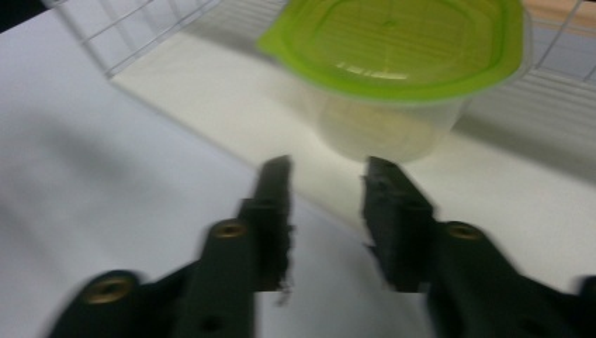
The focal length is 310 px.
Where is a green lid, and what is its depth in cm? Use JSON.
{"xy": [333, 31], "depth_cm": 13.5}
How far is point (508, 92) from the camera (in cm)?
18.4
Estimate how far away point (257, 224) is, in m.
0.077
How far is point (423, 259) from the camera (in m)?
0.078
